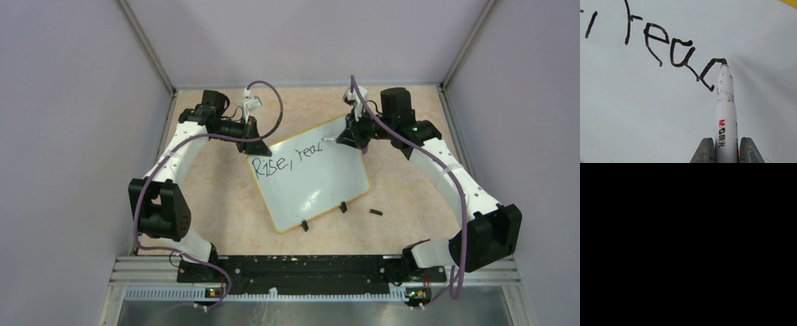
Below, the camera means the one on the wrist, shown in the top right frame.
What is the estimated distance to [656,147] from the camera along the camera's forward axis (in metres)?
0.283

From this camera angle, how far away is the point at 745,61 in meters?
0.188

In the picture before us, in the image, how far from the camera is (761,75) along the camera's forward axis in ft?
0.612

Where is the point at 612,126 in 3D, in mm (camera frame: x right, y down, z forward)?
(-66, 40, 309)

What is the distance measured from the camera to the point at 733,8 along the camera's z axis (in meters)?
0.178

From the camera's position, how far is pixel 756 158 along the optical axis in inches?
4.36

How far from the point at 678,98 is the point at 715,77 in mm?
40

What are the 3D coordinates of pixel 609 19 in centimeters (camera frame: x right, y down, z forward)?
(-5.3, -4.2, 24.1)

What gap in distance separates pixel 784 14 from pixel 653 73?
0.109 metres

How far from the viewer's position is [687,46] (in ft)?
0.688

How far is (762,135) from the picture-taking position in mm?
206

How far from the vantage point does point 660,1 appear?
206 millimetres

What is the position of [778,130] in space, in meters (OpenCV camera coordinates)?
(0.055, 0.030, 0.197)

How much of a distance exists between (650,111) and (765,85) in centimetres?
10.7

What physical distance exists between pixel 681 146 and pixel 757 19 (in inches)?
5.05

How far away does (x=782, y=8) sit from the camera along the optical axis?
0.161 metres
